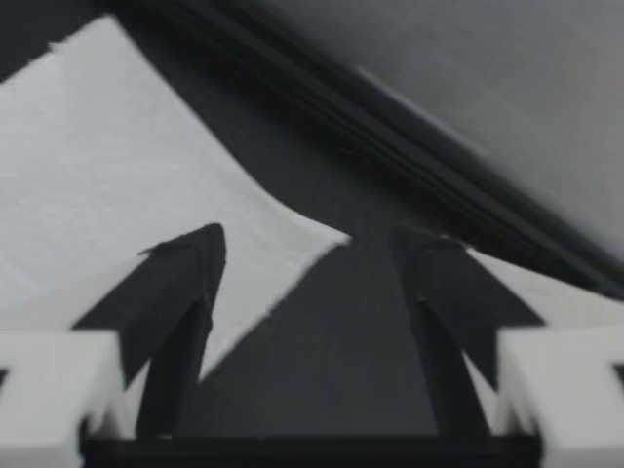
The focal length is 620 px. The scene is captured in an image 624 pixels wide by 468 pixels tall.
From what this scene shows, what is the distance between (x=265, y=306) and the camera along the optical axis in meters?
0.272

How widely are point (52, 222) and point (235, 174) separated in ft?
0.268

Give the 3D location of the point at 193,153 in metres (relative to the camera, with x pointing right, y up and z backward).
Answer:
(-0.052, 0.040, -0.278)

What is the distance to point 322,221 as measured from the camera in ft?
0.972

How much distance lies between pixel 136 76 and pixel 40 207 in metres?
0.075

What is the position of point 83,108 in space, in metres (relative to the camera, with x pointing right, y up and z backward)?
(-0.096, 0.057, -0.263)

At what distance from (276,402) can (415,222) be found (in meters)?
0.118

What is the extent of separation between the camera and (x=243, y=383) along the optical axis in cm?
25.9

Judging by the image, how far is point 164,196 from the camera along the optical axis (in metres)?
0.267

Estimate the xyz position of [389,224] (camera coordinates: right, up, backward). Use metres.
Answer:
(0.040, 0.009, -0.312)

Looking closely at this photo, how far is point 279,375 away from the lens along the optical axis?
267 mm

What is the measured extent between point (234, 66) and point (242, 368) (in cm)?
14.3

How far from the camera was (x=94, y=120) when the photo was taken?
0.864 feet

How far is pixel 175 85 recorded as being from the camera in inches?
11.18

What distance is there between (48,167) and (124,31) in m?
0.076

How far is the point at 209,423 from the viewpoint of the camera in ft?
0.815

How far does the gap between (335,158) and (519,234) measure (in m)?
0.114

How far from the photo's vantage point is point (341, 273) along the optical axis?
0.293 metres
